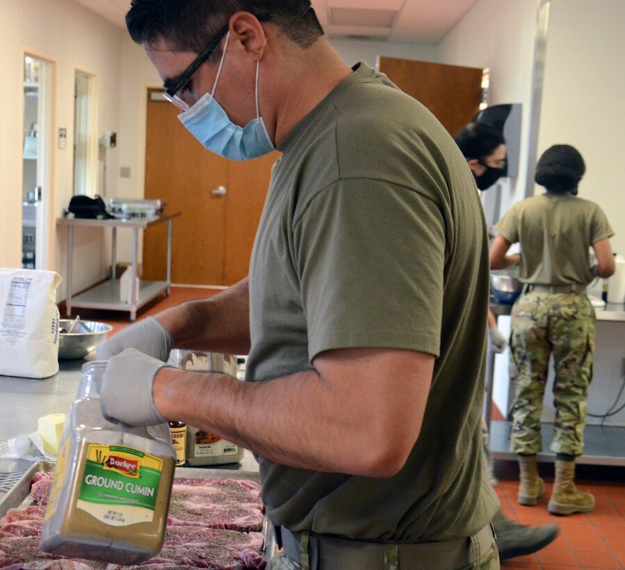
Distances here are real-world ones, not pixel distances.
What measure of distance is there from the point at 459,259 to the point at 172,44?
50 centimetres

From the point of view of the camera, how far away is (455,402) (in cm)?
100

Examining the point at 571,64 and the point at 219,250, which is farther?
the point at 219,250

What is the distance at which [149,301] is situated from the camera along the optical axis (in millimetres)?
7875

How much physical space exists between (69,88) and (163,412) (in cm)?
668

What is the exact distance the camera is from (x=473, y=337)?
101 centimetres

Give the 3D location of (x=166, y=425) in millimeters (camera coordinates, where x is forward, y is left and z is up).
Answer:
(1114, 204, -196)

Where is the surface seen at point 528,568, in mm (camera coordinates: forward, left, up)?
(3000, -813, -1068)

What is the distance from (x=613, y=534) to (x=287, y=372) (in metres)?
2.82

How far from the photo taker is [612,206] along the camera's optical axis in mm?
4188

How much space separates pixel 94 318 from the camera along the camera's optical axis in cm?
705

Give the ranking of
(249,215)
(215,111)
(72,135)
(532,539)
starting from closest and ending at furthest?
(215,111)
(532,539)
(72,135)
(249,215)

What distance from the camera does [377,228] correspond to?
0.81 m

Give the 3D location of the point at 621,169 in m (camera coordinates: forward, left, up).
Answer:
(4.18, -1.62, 0.60)

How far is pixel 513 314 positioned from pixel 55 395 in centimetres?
225

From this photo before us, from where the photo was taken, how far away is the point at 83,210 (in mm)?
6957

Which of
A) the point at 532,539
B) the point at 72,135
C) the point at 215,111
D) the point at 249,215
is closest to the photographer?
the point at 215,111

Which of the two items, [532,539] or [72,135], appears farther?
[72,135]

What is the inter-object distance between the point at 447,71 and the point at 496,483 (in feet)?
10.4

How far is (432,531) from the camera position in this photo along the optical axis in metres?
1.00

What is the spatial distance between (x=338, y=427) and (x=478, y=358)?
10.8 inches

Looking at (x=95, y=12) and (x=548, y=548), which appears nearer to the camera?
(x=548, y=548)

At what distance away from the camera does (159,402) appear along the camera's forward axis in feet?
3.10
